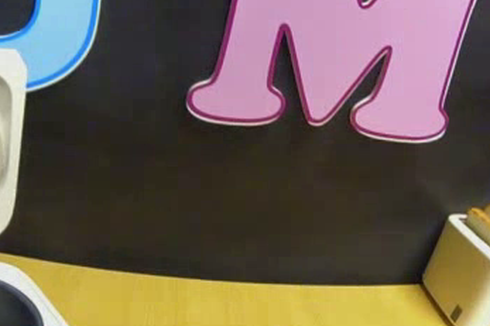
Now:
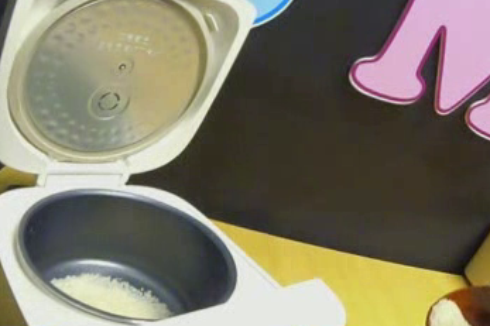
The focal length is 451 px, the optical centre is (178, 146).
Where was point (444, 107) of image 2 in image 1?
[317, 117]
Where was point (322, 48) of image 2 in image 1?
[149, 80]
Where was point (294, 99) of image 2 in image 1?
[137, 141]
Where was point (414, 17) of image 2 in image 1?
[243, 22]
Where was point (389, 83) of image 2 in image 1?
[237, 104]
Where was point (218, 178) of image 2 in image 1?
[96, 233]
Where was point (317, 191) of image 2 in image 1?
[202, 230]
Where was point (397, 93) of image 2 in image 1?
[251, 113]
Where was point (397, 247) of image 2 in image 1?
[323, 271]
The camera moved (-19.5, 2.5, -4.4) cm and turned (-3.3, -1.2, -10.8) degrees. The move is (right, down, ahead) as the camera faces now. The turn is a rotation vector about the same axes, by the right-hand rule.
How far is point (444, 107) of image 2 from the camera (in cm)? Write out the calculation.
Same point in image 1: (317, 117)
Lens distortion: too large to triangulate
Depth ≈ 58.1 cm
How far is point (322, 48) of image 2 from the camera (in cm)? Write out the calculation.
Same point in image 1: (149, 80)
Lens distortion: too large to triangulate
Depth ≈ 55.6 cm
